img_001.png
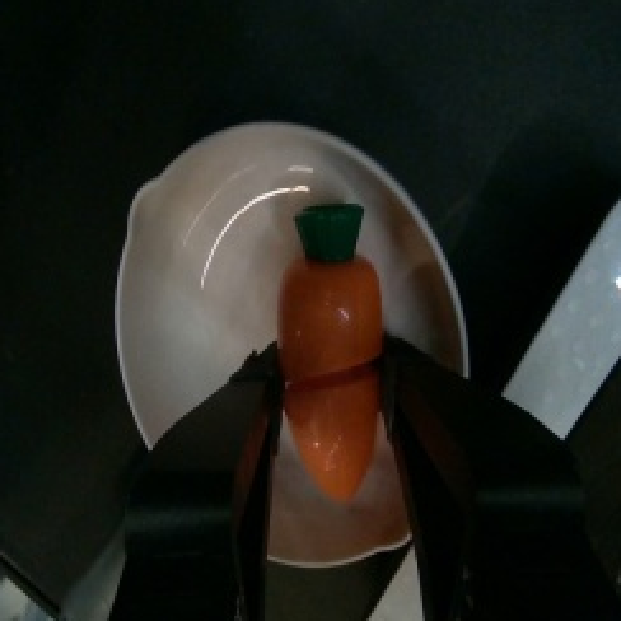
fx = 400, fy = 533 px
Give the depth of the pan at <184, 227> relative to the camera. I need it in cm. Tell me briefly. 14.8 centimetres, roughly.
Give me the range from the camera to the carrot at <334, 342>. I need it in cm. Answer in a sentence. That's 12.7 centimetres.
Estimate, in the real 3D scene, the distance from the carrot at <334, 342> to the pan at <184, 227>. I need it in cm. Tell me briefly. Straight line: 6.6 centimetres.
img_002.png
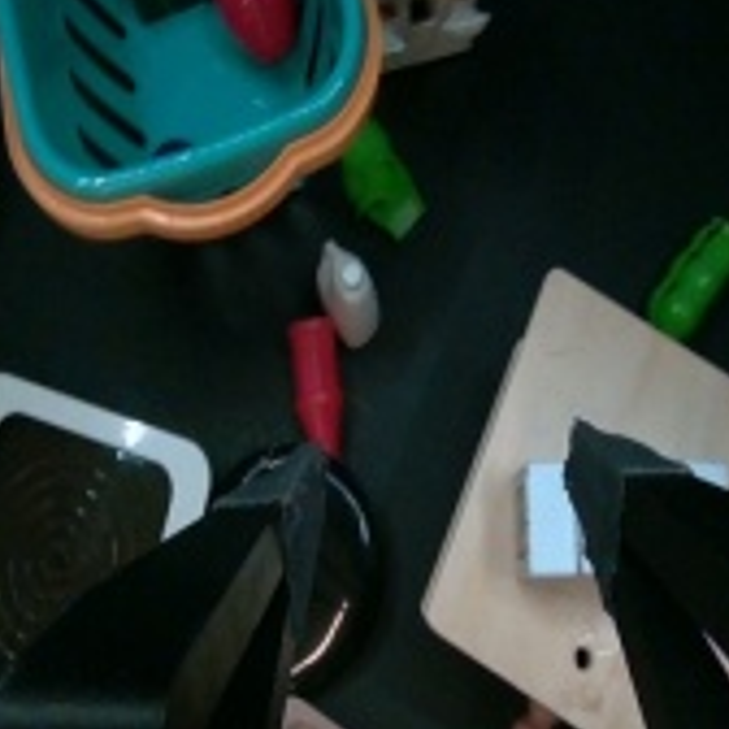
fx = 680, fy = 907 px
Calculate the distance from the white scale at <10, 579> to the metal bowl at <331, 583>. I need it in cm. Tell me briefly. Around 19.0 centimetres, point to point.
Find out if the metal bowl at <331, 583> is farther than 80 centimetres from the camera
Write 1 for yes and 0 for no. 0
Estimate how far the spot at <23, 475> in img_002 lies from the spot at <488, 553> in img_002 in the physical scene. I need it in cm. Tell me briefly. Close to 28.6 centimetres.
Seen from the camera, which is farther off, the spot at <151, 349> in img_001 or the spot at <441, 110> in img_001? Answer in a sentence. It's the spot at <151, 349> in img_001.
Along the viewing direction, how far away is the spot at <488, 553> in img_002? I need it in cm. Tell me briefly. Depth: 32.7 centimetres.
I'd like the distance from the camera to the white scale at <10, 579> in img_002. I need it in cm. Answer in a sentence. The camera is 41.6 centimetres from the white scale at <10, 579> in img_002.
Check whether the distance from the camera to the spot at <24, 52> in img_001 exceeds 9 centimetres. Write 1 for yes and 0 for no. 1
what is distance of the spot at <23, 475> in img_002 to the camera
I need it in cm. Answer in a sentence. I'd estimate 42.7 centimetres.
